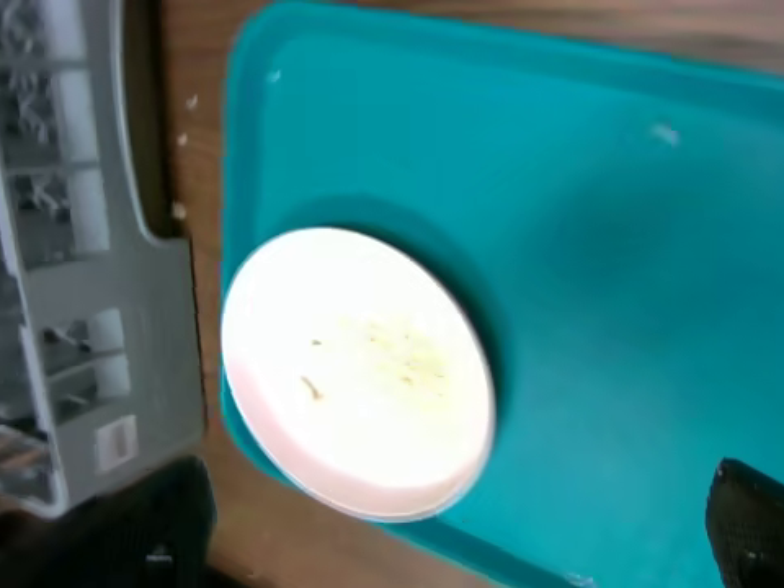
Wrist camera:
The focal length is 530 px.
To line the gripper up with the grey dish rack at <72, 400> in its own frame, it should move 9 inches to the left and 5 inches down.
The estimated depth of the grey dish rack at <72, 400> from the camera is 12 inches.
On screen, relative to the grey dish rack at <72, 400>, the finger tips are lower.
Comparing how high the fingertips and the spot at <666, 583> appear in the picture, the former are higher.
